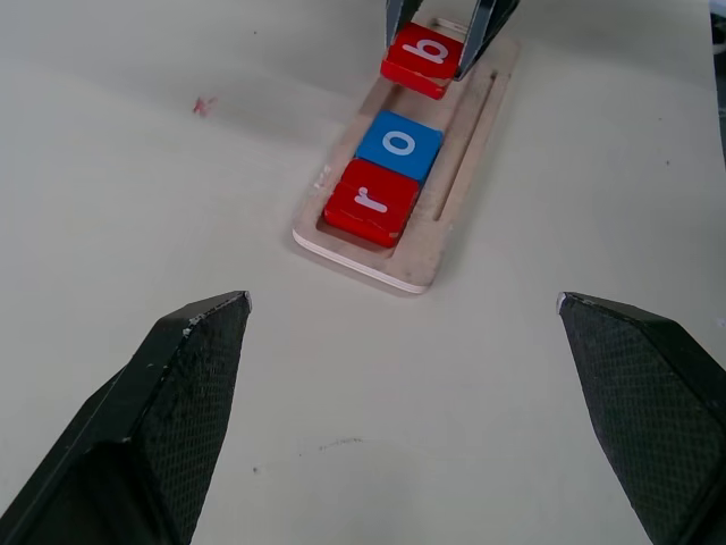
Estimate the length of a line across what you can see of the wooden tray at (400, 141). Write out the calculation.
Physical size: about 5.9 cm
Edges: (353, 122), (474, 171)
Size in the image = sqrt((474 - 353)^2 + (171 - 122)^2) = 131 px
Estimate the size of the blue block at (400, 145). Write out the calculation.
Physical size: about 3.2 cm
Edges: (367, 131), (433, 159)
Size in the image = sqrt((433 - 367)^2 + (159 - 131)^2) = 72 px
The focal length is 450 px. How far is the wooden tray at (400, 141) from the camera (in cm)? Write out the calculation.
Distance = focal length * physical size / size in the image = 450 * 5.9 / 131 = 20.3 cm
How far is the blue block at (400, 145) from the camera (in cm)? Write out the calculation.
Distance = focal length * physical size / size in the image = 450 * 3.2 / 72 = 20.0 cm
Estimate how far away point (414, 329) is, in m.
0.170
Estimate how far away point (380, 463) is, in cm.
14.5
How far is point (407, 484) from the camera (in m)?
0.142
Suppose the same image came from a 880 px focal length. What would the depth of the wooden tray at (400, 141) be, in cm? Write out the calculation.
Distance = focal length * physical size / size in the image = 880 * 5.9 / 131 = 39.6 cm
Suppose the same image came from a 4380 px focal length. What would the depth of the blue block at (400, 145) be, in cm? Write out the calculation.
Distance = focal length * physical size / size in the image = 4380 * 3.2 / 72 = 194.7 cm
